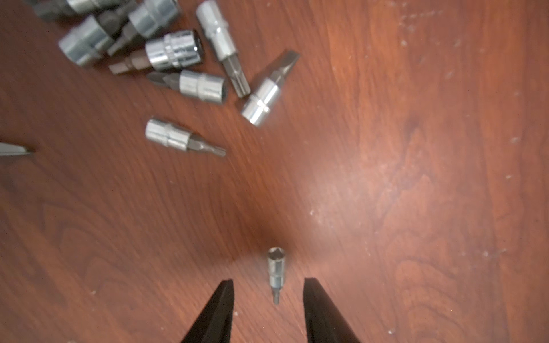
Using depth, how far is point (x=93, y=20) from point (x=475, y=237)? Give it in cm. Tell me briefly. My estimate is 21.2 centimeters.
Point (x=167, y=134) is less than 14 centimeters from camera, true? yes
Determine whether point (x=491, y=55) is positioned farther from the camera than point (x=475, y=237). no
Check whether the distance from the camera to point (x=312, y=271) is below 5 centimeters. no
